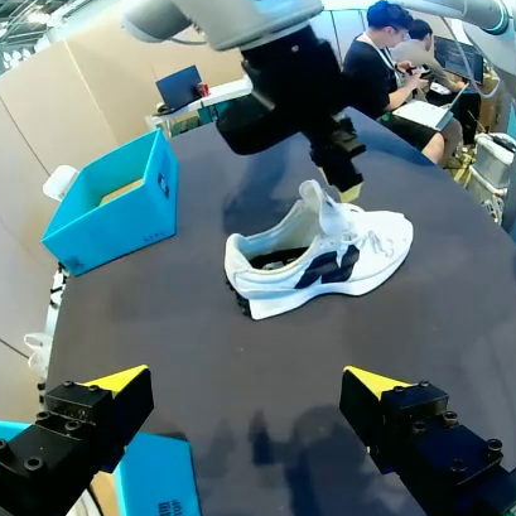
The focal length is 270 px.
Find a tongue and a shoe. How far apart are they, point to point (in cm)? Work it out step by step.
Tongue: pixel (317, 199), depth ≈ 31.2 cm
Shoe: pixel (328, 247), depth ≈ 31.8 cm
Gap across the image ≈ 6.0 cm
Depth gap = 31.8 − 31.2 = 0.6 cm
Straight-line distance = √(gap across the image² + depth gap²) = √(6.0² + 0.6²) = 6.0 cm
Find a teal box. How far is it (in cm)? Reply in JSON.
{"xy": [87, 235], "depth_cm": 49.9}
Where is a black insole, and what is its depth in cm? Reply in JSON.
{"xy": [274, 260], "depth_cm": 38.6}
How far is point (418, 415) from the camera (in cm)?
6.1
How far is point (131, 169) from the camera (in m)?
0.767
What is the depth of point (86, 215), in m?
0.462
